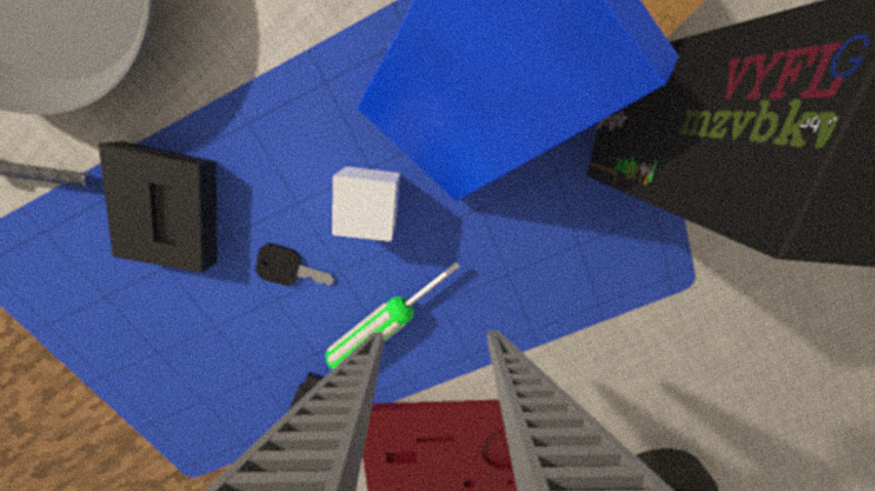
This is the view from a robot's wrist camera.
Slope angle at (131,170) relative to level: 0 deg
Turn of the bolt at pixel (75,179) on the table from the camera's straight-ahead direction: 78 deg
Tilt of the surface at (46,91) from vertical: 39 deg
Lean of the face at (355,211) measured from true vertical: 90 deg
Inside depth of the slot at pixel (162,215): 0.4 centimetres
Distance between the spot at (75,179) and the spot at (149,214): 4.3 centimetres
